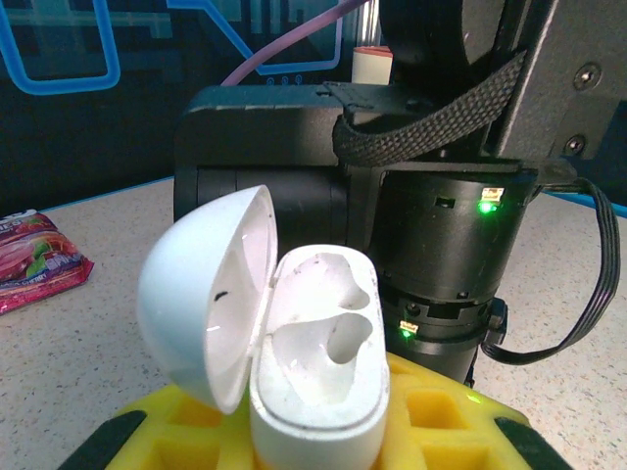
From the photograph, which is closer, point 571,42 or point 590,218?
point 571,42

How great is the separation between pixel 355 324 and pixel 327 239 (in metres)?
0.059

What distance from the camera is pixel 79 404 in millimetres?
272

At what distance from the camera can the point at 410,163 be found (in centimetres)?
12.1

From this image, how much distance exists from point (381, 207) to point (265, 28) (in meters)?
0.664

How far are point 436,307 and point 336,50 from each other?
2.637 feet

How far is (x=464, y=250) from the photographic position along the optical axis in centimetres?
13.0

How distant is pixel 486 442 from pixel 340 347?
0.082 feet

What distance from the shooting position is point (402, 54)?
0.133m

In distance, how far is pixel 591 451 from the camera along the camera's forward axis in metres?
0.257

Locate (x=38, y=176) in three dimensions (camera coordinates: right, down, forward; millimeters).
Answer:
(-386, -81, 530)

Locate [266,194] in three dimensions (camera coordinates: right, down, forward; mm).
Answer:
(-10, -8, 80)

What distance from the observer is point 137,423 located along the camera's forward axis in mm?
60

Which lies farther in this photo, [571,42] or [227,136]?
[227,136]

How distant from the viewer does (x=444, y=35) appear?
0.100 metres

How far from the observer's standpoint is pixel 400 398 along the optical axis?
6.4cm

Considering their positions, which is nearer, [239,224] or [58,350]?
[239,224]

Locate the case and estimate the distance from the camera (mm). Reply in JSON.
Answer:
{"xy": [313, 344], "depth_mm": 60}
